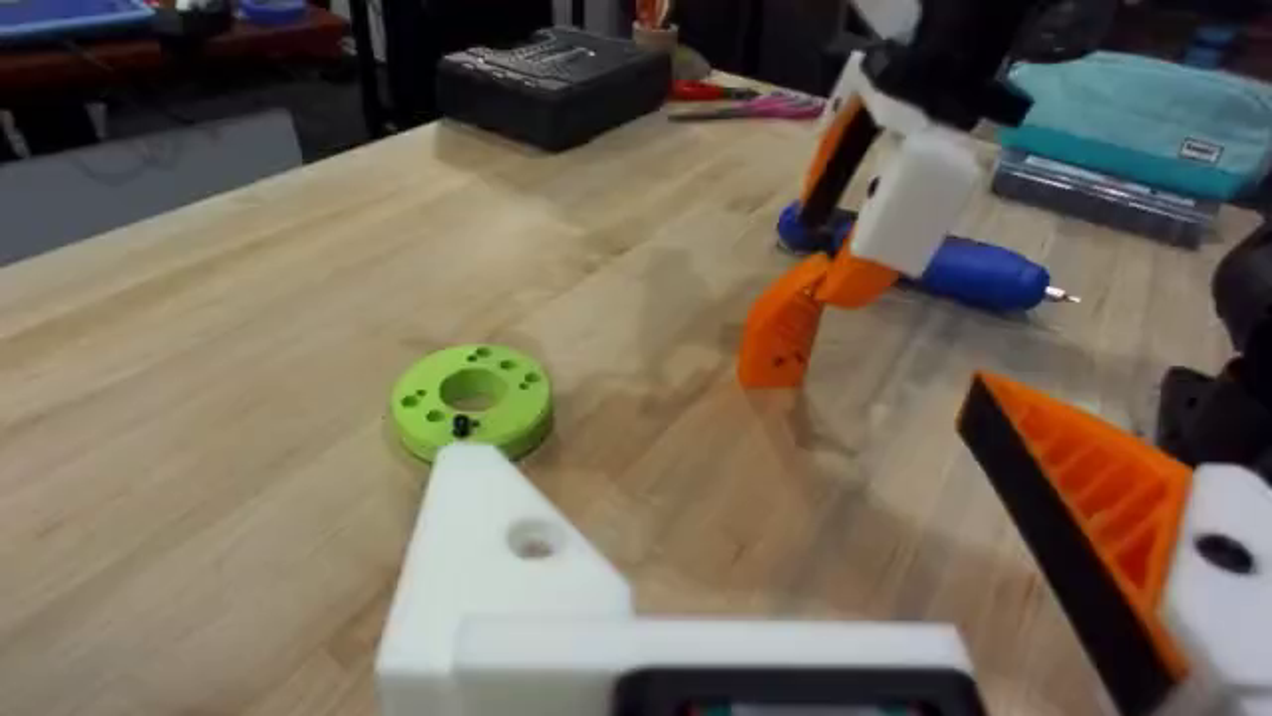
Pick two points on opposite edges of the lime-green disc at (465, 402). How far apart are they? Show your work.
Actual size ~ 8.5 cm
Edges: (392, 404), (549, 400)
Size in the image = sqrt((549 - 392)**2 + (404 - 400)**2) = 157 px
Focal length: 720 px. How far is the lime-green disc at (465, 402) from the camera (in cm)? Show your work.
Distance from the camera = focal length * actual size / size in the image = 720 * 8.5 / 157 = 39.0 cm
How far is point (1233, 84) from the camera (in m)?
0.65
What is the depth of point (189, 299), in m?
0.49
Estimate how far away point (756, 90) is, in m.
0.92
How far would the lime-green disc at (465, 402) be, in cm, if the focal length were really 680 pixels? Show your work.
Distance from the camera = focal length * actual size / size in the image = 680 * 8.5 / 157 = 36.8 cm
